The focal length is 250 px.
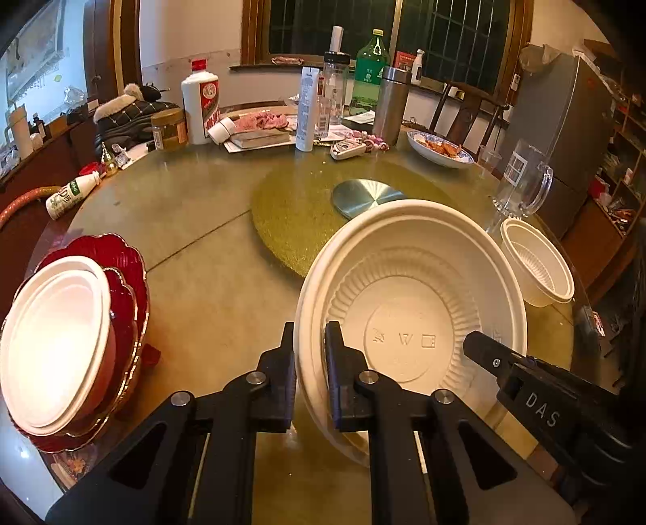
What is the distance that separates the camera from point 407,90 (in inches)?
16.67

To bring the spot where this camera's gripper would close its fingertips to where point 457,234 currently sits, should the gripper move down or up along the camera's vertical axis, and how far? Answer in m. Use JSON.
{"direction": "up", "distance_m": 0.054}

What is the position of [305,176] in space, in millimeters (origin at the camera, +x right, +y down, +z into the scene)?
(-8, -139, 375)

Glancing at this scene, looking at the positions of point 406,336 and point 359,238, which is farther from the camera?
point 406,336

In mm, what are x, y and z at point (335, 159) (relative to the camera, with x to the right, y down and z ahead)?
(45, -191, 423)

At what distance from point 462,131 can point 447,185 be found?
1031mm

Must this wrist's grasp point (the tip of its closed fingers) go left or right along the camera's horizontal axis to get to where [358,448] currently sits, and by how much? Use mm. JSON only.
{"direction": "right", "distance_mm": 20}

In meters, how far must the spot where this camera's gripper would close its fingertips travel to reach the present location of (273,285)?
0.137

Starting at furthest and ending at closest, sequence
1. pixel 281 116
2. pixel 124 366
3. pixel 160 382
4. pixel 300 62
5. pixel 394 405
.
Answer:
pixel 300 62
pixel 281 116
pixel 160 382
pixel 124 366
pixel 394 405

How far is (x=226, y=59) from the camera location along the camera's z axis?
115.1cm

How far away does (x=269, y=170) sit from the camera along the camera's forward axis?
41.4 cm

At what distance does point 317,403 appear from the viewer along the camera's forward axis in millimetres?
87

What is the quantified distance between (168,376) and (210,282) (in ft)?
0.365

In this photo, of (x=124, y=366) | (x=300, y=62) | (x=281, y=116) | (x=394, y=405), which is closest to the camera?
(x=394, y=405)

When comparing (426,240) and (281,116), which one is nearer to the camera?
(426,240)

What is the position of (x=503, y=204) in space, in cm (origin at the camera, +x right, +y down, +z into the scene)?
(38.5, -12.0, 37.7)

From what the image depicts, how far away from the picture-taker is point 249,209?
1.118ft

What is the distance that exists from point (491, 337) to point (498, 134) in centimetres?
193.7

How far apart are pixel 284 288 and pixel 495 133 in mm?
1969

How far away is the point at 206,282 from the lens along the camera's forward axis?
0.834ft

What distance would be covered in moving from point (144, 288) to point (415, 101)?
1768mm

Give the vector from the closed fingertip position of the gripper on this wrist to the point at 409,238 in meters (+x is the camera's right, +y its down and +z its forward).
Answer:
(0.062, -0.051, 0.016)

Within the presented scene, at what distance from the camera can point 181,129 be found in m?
0.401

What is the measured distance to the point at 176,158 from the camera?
0.434m

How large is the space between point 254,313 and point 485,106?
1.886 metres

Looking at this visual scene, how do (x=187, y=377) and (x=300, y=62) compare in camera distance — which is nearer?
(x=187, y=377)

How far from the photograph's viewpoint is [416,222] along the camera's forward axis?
0.136 m
